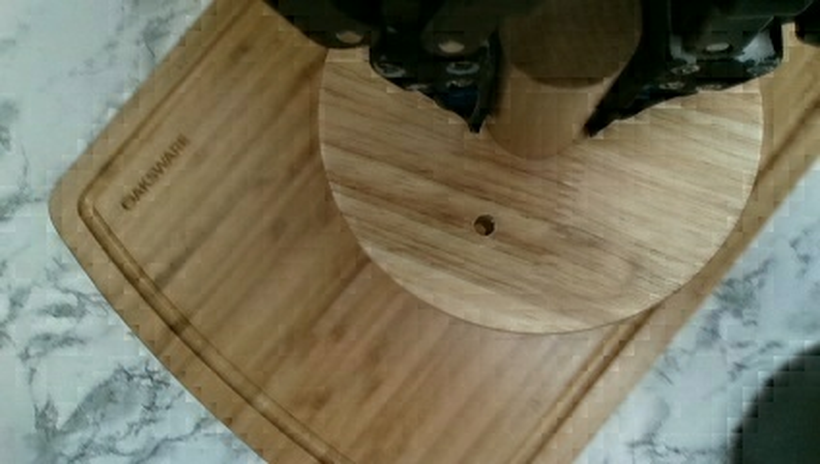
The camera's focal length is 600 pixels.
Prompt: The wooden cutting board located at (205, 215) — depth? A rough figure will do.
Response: 31 centimetres

